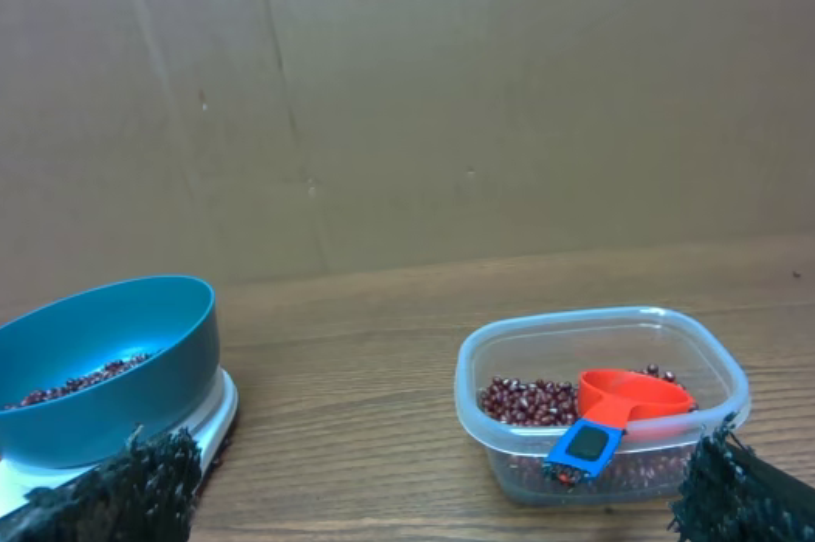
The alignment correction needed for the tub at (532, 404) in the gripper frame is 5.6 centimetres to the right and 14.8 centimetres down.
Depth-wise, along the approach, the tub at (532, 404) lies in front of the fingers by 20.0 centimetres.
